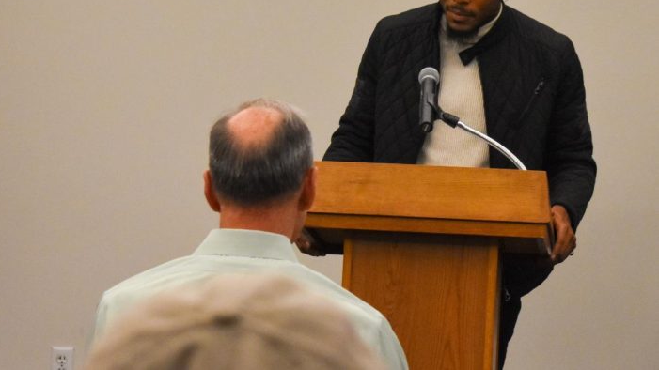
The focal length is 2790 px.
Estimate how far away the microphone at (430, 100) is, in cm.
689.8
